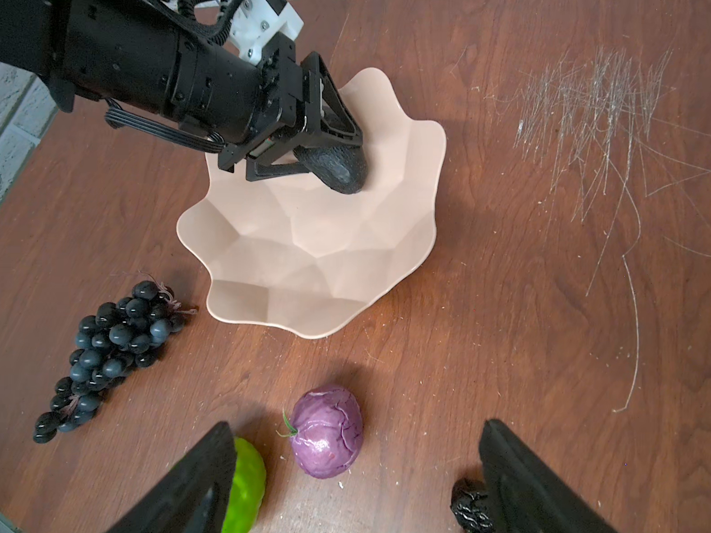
1. What does the purple round fruit measure across?
It measures about 0.056 m.
2. Depth estimate for the purple round fruit, please.
Approximately 0.219 m.
